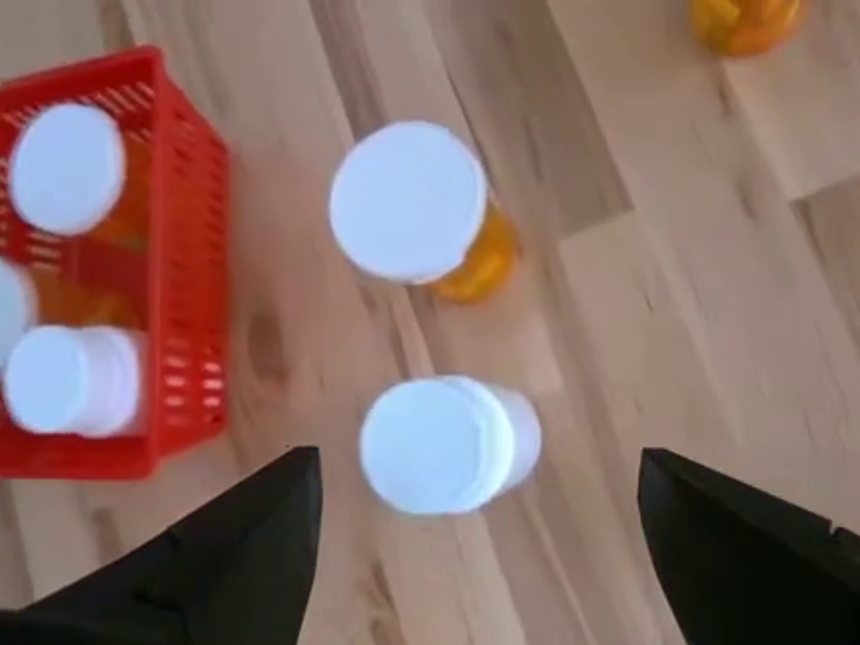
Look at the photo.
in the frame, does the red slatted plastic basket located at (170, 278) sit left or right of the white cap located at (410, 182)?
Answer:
left
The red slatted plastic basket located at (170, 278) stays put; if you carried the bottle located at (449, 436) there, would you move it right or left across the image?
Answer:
left
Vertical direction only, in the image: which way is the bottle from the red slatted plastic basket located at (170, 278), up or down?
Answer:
down
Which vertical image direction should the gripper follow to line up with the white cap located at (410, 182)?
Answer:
up
